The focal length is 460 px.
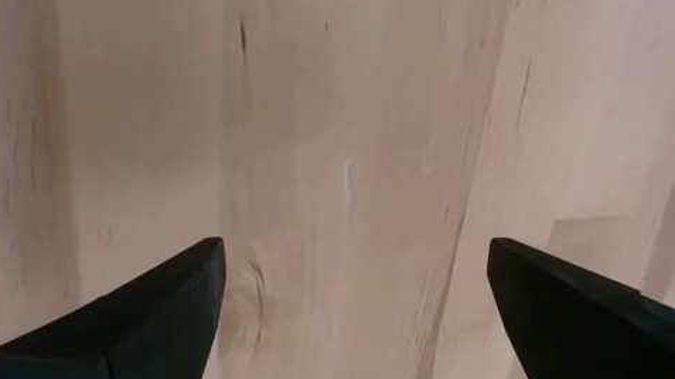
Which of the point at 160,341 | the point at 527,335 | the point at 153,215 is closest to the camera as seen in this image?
the point at 160,341

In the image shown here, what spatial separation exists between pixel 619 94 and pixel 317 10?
129 millimetres

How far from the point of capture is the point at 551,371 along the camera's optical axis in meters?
0.086

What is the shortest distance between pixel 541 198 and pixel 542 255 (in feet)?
0.336

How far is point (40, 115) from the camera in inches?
4.46

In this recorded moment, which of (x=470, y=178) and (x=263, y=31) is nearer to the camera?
(x=263, y=31)

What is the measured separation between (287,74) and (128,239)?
6.8 centimetres

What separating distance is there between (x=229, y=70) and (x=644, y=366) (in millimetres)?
111

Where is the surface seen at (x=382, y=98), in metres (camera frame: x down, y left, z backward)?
(-0.029, -0.014, -0.146)

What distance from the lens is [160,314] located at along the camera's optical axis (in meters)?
0.071

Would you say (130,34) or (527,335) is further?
(130,34)

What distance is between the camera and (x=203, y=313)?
8.9 cm

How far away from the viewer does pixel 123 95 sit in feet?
0.389

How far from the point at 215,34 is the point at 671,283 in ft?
0.855

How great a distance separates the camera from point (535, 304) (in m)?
0.089

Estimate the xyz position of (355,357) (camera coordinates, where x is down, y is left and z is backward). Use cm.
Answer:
(6.7, -0.7, -18.5)

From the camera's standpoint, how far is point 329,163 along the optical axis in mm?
148

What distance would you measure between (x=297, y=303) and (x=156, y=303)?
0.098m

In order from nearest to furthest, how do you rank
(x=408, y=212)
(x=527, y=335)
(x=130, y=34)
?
(x=527, y=335) < (x=130, y=34) < (x=408, y=212)

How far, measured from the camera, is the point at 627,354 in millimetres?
67

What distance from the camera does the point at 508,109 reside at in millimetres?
165

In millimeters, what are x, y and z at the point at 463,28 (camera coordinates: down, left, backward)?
(-52, -40, -147)

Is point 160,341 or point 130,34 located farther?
point 130,34
